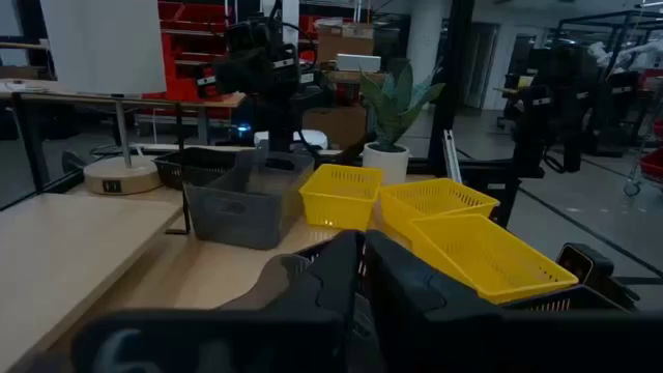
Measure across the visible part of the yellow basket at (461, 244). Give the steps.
Physical size ≈ 15.5 cm
Opposite edges: (422, 218), (542, 294)
Size in pixels = sqrt((542 - 422)^2 + (294 - 218)^2) = 142 px
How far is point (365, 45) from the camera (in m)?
2.479
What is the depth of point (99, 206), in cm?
43.8
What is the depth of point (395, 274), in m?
0.075
